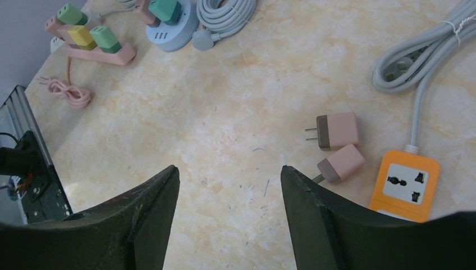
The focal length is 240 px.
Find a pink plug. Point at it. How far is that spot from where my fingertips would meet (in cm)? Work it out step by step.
Where the fingertips would meet: pixel (231, 170), depth ≈ 14.9 cm
Pink plug: pixel (338, 166), depth ≈ 26.3 cm
Forward = object depth − fingertip depth = 26.3 − 14.9 = 11.4 cm
Right of the fingertips ≈ 11.2 cm
Down from the fingertips ≈ 1.2 cm
Total distance = √(forward² + right² + down²) = √(11.4² + 11.2² + 1.2²) = 16.0 cm
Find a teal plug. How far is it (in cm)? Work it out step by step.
Pixel: (165, 13)
Opposite edges: (151, 12), (180, 12)
Apparent size = 180 − 151 = 29 px
True size ≈ 5.0 cm
Depth = focal length × true size / apparent size = 240 × 5.0 / 29 = 41.4 cm
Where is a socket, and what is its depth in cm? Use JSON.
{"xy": [407, 178], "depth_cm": 24.2}
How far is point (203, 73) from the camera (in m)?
0.429
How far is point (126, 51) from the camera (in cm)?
50.0
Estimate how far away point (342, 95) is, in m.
0.318
